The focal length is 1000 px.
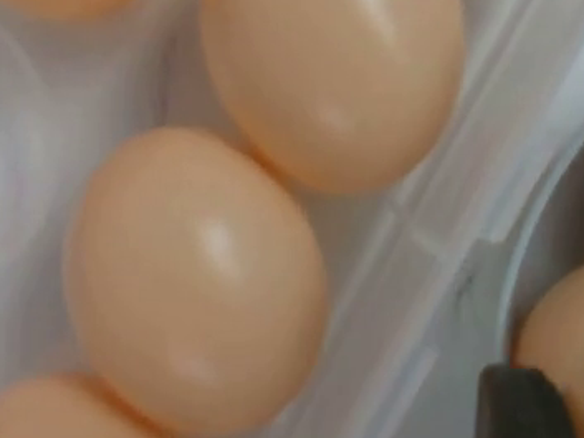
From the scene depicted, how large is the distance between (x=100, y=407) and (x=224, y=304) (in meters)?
0.03

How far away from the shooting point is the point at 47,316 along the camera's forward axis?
0.16 m

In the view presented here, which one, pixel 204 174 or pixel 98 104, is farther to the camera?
pixel 98 104

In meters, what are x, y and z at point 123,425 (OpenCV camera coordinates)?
(-0.022, 0.028, 0.136)

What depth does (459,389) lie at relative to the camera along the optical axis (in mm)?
179

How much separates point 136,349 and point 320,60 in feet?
0.14

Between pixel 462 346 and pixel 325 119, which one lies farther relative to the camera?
pixel 462 346

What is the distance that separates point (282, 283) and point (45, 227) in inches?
1.84

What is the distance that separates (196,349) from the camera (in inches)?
4.95

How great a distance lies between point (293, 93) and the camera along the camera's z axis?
124mm

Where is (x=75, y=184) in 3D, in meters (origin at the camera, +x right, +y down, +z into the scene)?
(-0.033, -0.005, 0.157)

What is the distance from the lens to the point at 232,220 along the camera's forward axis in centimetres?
12.8

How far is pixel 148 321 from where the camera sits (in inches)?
4.97

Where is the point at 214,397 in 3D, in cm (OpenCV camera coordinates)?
(-1.0, 2.3, 12.8)

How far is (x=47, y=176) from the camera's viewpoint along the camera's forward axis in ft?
0.51

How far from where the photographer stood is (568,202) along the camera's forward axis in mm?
158

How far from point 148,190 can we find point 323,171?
2.3 centimetres

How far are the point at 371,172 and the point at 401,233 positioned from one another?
0.104 ft

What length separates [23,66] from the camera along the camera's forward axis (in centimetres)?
15.5

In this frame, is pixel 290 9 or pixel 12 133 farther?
pixel 12 133
